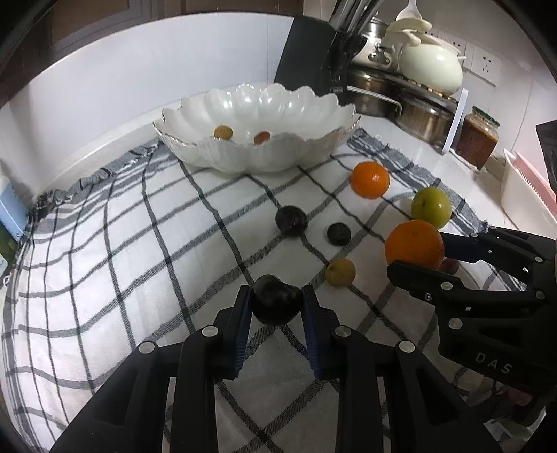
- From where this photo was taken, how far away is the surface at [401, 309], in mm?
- Around 144 mm
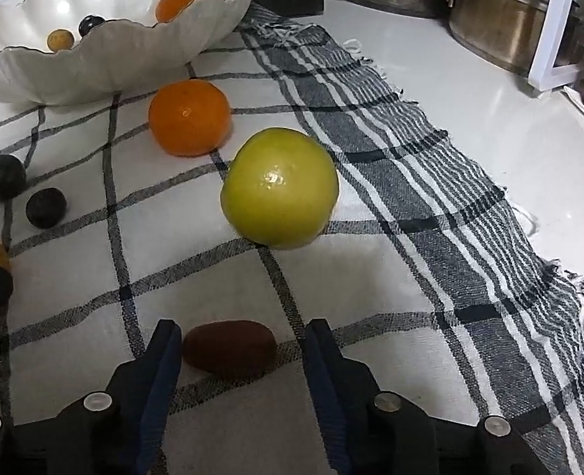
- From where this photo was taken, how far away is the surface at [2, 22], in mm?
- Around 262 mm
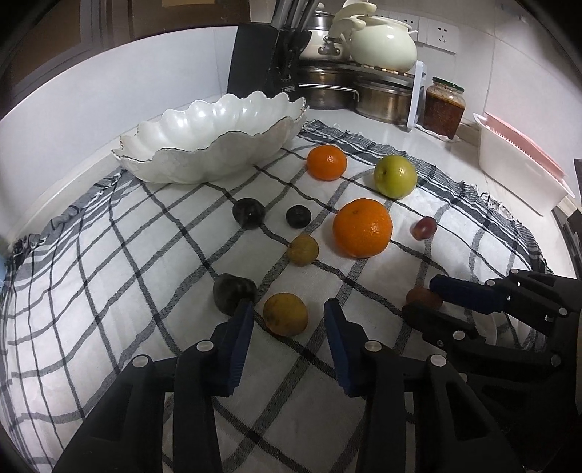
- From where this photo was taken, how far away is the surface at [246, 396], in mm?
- Around 107 mm
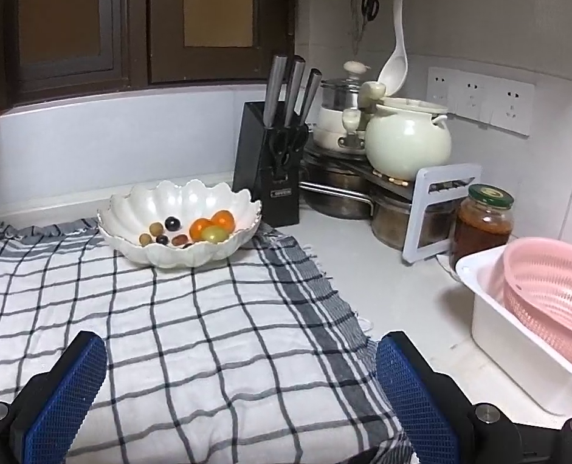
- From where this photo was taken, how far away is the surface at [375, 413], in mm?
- Around 346 mm
